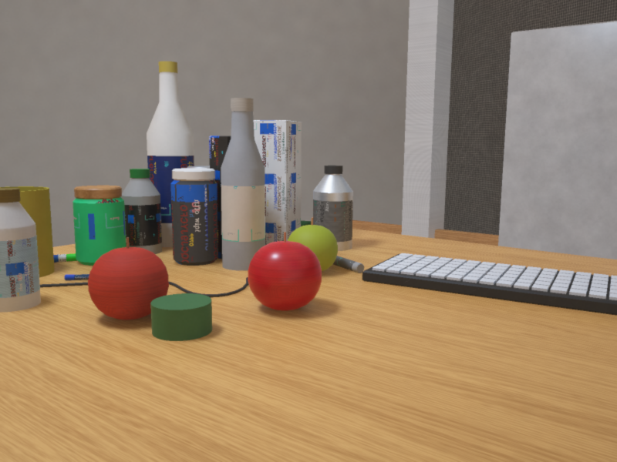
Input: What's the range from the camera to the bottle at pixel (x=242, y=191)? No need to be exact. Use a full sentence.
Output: The camera sees the bottle at pixel (x=242, y=191) at a depth of 0.75 m.
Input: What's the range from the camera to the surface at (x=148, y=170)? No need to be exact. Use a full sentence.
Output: The camera sees the surface at (x=148, y=170) at a depth of 0.87 m.
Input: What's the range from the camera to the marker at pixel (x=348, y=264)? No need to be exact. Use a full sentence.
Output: The camera sees the marker at pixel (x=348, y=264) at a depth of 0.77 m.
